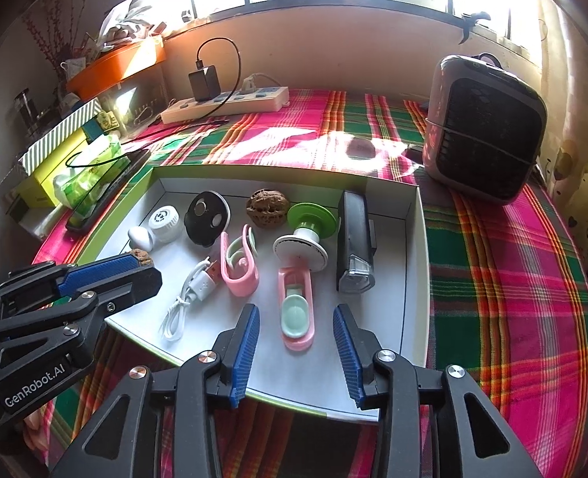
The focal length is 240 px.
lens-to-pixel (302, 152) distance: 249 millimeters
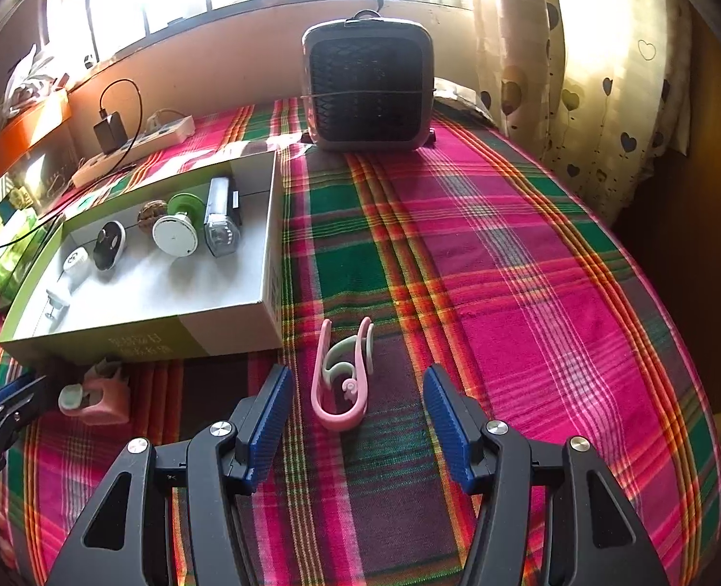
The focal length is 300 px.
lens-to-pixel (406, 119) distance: 223 millimeters
